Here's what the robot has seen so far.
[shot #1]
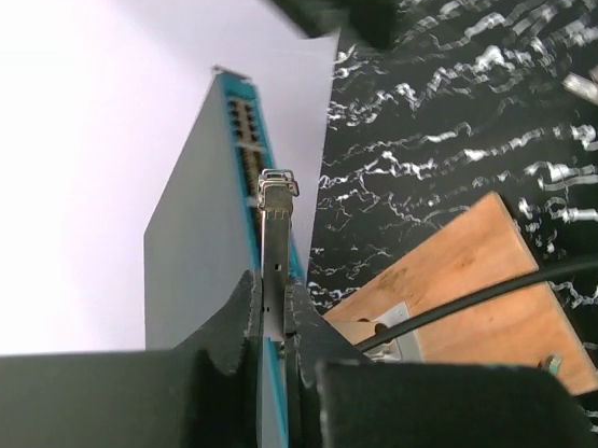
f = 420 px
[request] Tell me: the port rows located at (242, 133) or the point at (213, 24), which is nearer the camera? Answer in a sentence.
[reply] Of the port rows located at (242, 133) and the point at (213, 24), the lower depth value goes to the port rows located at (242, 133).
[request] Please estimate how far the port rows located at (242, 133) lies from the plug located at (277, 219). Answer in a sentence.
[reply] Measured point to point, the port rows located at (242, 133) and the plug located at (277, 219) are 27.1 cm apart.
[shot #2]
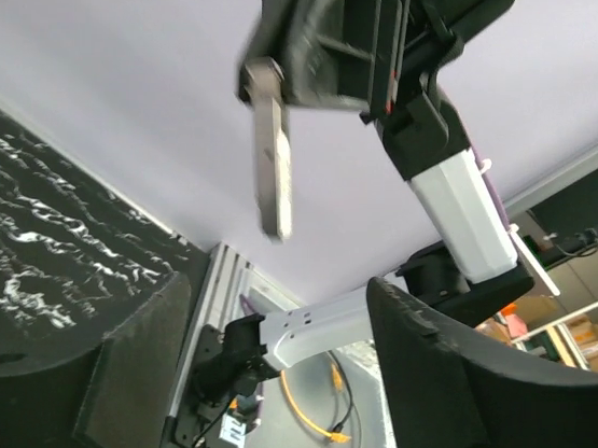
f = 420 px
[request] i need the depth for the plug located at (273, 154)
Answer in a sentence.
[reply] Looking through the camera, the plug located at (273, 154) is about 14.4 cm away.
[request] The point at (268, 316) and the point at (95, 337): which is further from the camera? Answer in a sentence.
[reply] Comparing the point at (268, 316) with the point at (95, 337), the object at greater depth is the point at (268, 316).
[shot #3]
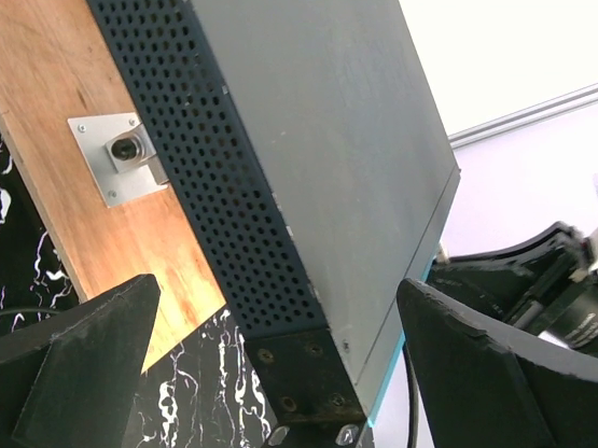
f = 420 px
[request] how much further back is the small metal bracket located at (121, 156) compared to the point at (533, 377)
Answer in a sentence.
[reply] Subtracting the depth of the point at (533, 377) from that of the small metal bracket located at (121, 156) gives 36.0 cm.
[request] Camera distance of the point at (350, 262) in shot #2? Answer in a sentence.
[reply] The point at (350, 262) in shot #2 sits 89.1 cm from the camera.
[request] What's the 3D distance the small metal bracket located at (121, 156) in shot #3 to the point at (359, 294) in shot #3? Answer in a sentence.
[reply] Taking depth into account, the small metal bracket located at (121, 156) in shot #3 and the point at (359, 294) in shot #3 are 33.8 cm apart.
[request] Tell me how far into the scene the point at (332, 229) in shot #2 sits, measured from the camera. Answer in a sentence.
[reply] The point at (332, 229) in shot #2 sits 84.0 cm from the camera.
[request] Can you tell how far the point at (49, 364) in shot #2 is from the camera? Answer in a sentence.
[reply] The z-distance from the camera to the point at (49, 364) in shot #2 is 6.6 cm.
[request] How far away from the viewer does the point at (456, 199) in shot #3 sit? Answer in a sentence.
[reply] In camera coordinates, the point at (456, 199) in shot #3 has a depth of 98.5 cm.
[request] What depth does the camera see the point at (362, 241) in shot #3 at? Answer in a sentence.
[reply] The camera is separated from the point at (362, 241) in shot #3 by 20.5 cm.
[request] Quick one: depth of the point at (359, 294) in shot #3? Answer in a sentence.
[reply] In camera coordinates, the point at (359, 294) in shot #3 has a depth of 18.6 cm.
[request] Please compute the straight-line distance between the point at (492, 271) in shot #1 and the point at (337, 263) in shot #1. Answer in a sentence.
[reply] The vector from the point at (492, 271) in shot #1 to the point at (337, 263) in shot #1 has a length of 30.1 cm.
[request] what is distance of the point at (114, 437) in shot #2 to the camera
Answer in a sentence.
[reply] Measured from the camera, the point at (114, 437) in shot #2 is 8.2 cm away.
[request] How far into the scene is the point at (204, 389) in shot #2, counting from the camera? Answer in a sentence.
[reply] From where the picture was taken, the point at (204, 389) in shot #2 is about 58.4 cm away.
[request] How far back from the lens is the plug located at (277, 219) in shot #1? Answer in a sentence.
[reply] The camera sees the plug located at (277, 219) in shot #1 at a depth of 12.7 cm.
